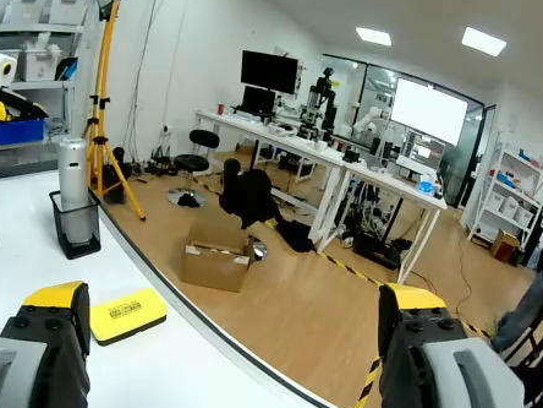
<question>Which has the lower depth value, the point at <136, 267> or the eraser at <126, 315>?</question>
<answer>The eraser at <126, 315></answer>
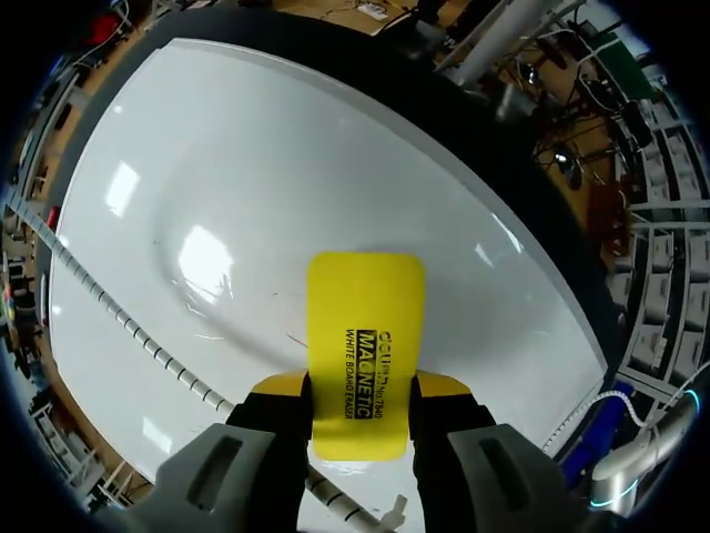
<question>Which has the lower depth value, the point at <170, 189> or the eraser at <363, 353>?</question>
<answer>The eraser at <363, 353></answer>
